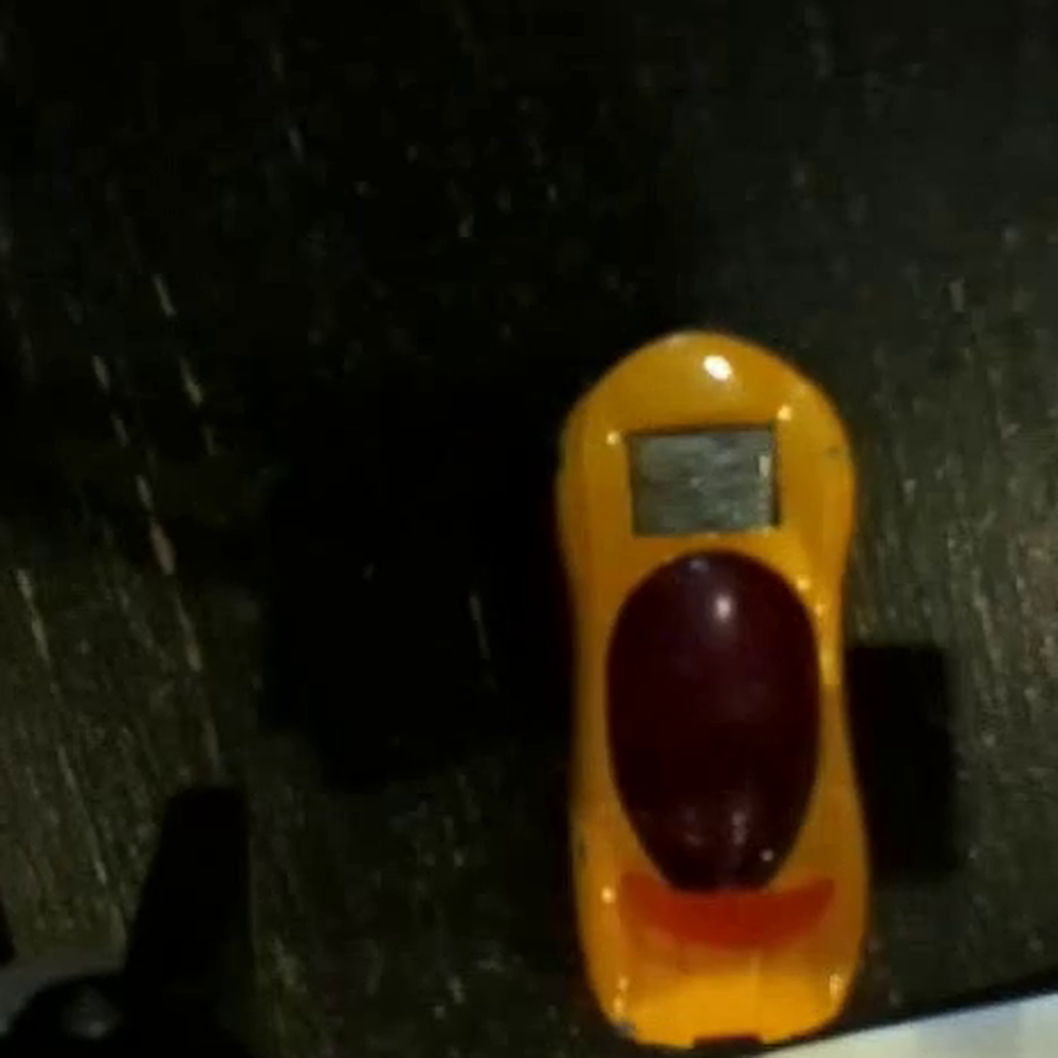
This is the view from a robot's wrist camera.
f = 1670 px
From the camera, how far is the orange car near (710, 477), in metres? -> approximately 0.164 metres
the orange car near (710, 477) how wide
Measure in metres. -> approximately 0.026 metres
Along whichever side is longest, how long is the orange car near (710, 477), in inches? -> approximately 2.8 inches
